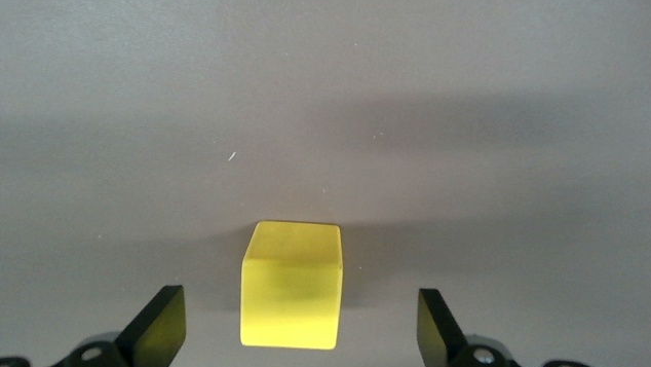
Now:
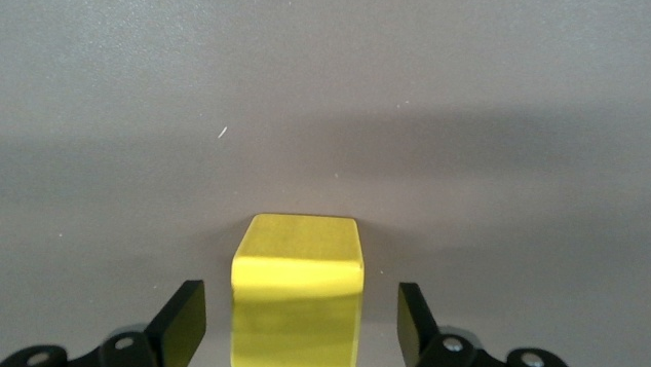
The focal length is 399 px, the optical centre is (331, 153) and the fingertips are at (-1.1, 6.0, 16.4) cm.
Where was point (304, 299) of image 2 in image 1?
[296, 291]
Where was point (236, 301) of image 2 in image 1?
[245, 292]
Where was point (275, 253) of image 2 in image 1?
[274, 255]
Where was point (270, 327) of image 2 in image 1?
[270, 311]
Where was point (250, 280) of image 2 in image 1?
[255, 276]
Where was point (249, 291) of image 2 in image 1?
[254, 285]
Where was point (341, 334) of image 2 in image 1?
[325, 317]
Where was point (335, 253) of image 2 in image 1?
[320, 255]
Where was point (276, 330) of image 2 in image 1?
[275, 314]
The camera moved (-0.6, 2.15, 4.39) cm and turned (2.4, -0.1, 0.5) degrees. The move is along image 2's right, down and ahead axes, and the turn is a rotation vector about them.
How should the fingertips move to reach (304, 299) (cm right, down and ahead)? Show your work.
Same point in image 1: (296, 291)
Lens distortion: small
Without the rotation = (296, 291) rotated by (-2.4, 0.1, -0.5) degrees = (297, 310)
Disparity in y = 310 - 299 = 11 px
Pixels from centre = 310 - 153 = 157 px
Depth = (focal length · move down - pixels from centre · move ahead) / disparity = (399 · 2.15 - 157 · 4.39) / 11 = (857.85 - 689.23) / 11 = 168.62 / 11 = 15.3 cm
Right of the camera = (x - centre x) · depth / focal length = (304 - 331) · 15.3 / 399 = -1.0 cm
Down from the camera = (y - centre y) · depth / focal length = (299 - 153) · 15.3 / 399 = 5.6 cm
Offset = (right, down, depth) - fingertips = (-1.0, 5.6, 15.3) - (-1.1, 6.0, 16.4) = (0.1, -0.4, -1.1) cm
Is that point where the fingertips would close? yes
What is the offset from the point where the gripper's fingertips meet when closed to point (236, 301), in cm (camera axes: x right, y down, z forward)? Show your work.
Same point in image 1: (245, 292)
Lens distortion: small
Without the rotation = (245, 292) rotated by (-2.4, 0.1, -0.5) degrees = (246, 312)
Disparity in y = 312 - 301 = 11 px
Pixels from centre = 312 - 153 = 159 px
Depth = (focal length · move down - pixels from centre · move ahead) / disparity = (399 · 2.15 - 159 · 4.39) / 11 = (857.85 - 698.01) / 11 = 159.84 / 11 = 14.5 cm
Right of the camera = (x - centre x) · depth / focal length = (236 - 331) · 14.5 / 399 = -3.5 cm
Down from the camera = (y - centre y) · depth / focal length = (301 - 153) · 14.5 / 399 = 5.4 cm
Offset = (right, down, depth) - fingertips = (-3.5, 5.4, 14.5) - (-1.1, 6.0, 16.4) = (-2.4, -0.6, -1.9) cm
Is that point where the fingertips would close? maybe
